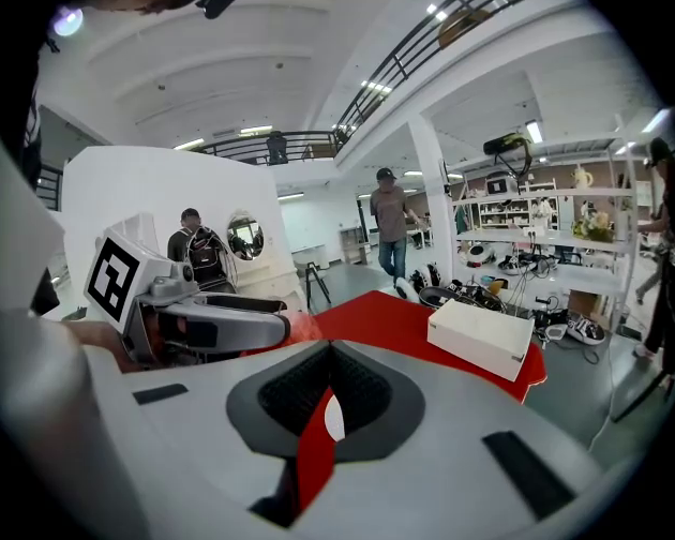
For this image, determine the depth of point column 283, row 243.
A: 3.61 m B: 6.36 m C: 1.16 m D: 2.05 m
D
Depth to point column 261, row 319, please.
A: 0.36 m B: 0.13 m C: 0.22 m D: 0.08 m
B
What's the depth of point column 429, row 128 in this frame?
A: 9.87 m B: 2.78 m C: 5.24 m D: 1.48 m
D
